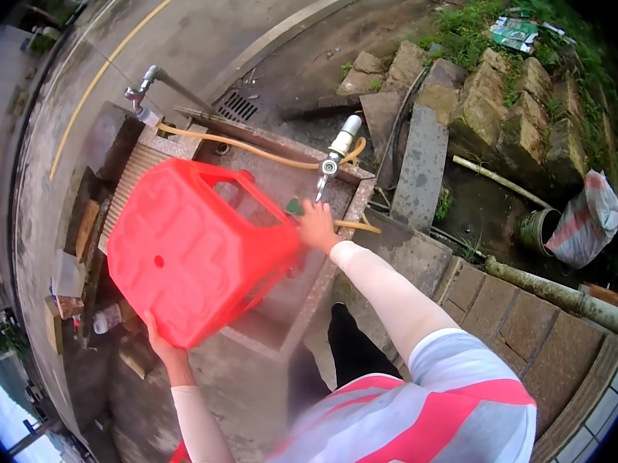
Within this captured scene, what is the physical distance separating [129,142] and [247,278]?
71.8 centimetres

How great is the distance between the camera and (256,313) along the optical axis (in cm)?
82.3

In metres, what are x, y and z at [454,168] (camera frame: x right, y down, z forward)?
(0.995, -0.428, 1.366)

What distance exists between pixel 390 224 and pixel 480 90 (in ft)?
3.569

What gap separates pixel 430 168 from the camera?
1290mm

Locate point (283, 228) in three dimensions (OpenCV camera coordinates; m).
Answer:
(-0.060, -0.008, 0.563)

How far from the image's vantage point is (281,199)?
2.667 ft

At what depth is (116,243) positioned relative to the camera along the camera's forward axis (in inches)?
13.89

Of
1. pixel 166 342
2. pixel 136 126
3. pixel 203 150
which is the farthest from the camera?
pixel 203 150

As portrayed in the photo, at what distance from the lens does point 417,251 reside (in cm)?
114.6

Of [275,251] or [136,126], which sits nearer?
[275,251]

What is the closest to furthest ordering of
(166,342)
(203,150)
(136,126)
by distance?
1. (166,342)
2. (136,126)
3. (203,150)

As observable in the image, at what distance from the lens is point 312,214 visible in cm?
55.6

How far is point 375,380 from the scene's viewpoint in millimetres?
430

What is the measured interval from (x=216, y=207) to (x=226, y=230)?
1.76 inches

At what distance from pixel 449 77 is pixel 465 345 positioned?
1.756m

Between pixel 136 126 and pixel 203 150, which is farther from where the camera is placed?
pixel 203 150

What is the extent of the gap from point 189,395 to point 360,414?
29.6 cm

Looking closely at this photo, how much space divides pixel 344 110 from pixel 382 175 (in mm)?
575

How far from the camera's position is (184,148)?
641 mm

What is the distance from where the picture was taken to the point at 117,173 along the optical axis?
2.085ft

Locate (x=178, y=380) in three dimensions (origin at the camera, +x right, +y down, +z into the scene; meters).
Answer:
(-0.235, 0.272, 0.322)
